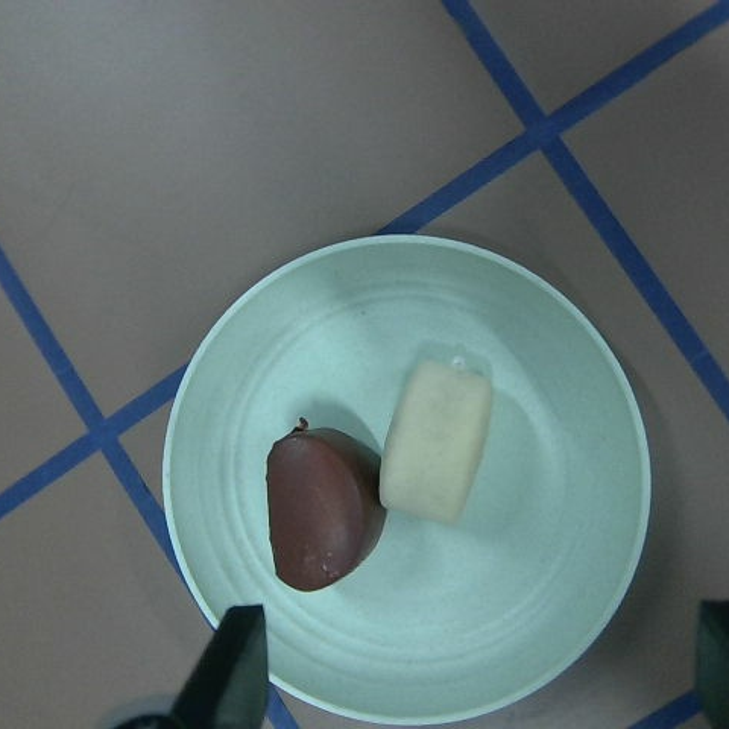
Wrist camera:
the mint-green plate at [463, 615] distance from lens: 0.30 m
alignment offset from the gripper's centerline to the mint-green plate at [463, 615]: right: 0.01 m / down: 0.07 m
